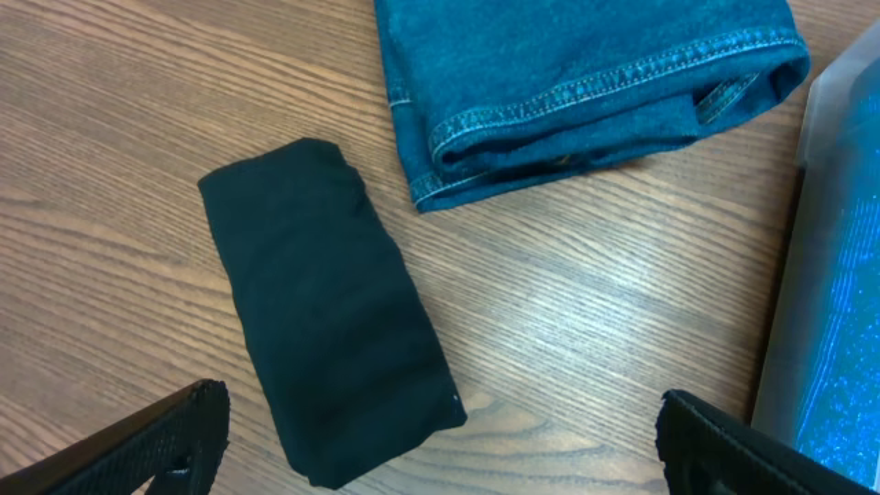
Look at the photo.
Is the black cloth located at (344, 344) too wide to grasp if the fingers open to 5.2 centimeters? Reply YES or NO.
YES
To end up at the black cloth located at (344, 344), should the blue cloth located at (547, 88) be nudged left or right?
left
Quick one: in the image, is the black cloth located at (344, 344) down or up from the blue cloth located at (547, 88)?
down
